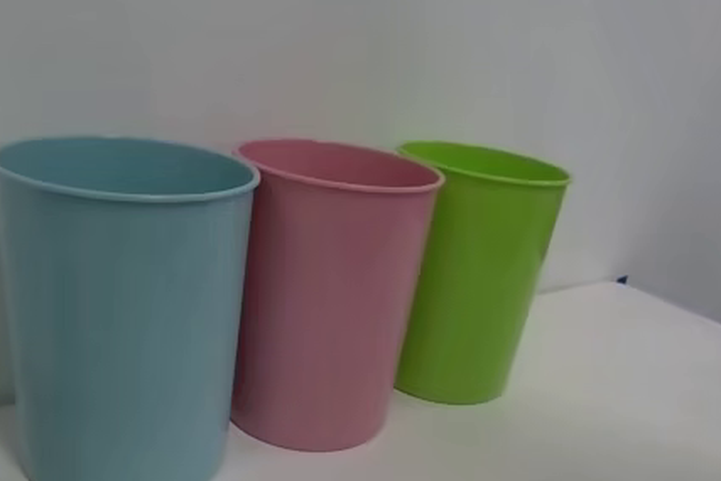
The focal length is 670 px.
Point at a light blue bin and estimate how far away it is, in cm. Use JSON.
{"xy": [124, 292], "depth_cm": 38.5}
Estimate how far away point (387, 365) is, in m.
0.555
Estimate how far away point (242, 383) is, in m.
0.548
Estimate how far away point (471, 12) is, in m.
0.652
